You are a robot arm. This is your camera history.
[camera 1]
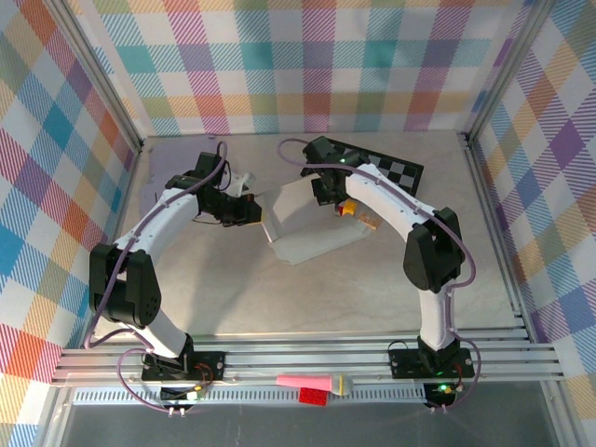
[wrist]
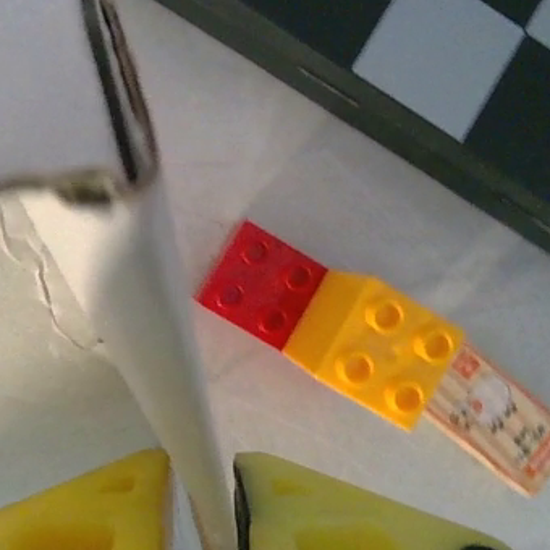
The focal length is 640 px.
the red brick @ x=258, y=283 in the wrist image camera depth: 20.7 centimeters
